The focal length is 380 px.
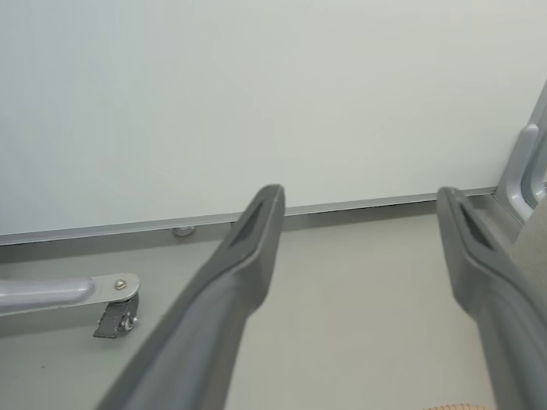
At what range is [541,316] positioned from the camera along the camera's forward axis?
0.061 meters

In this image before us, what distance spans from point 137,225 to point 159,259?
3.12 inches

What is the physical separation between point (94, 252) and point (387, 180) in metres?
0.540

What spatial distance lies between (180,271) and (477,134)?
596mm

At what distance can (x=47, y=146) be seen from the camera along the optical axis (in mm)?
564

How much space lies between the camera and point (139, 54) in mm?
500

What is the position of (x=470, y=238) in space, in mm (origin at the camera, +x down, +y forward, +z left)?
(8, 79, -44)

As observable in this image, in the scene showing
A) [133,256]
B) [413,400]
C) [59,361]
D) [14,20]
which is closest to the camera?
[14,20]

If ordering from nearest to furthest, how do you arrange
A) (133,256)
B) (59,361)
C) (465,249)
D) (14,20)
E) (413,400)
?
1. (465,249)
2. (14,20)
3. (413,400)
4. (59,361)
5. (133,256)

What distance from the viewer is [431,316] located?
61.4 cm

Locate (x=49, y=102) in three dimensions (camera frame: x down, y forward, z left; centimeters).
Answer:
(-13.1, 52.4, 27.9)

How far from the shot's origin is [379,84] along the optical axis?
1.867ft

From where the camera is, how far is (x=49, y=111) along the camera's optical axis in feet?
1.745

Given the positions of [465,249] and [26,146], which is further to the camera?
[26,146]

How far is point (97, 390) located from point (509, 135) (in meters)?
0.798

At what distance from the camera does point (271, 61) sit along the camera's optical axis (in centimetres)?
52.6

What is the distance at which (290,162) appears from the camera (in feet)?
2.102

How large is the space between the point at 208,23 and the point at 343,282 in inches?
18.19

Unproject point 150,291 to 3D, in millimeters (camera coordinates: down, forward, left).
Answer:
(138, 669, 191)

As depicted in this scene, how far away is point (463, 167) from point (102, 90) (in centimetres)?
63.3

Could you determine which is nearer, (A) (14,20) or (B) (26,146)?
(A) (14,20)

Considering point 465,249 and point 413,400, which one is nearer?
point 465,249

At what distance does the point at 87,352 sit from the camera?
59.1cm
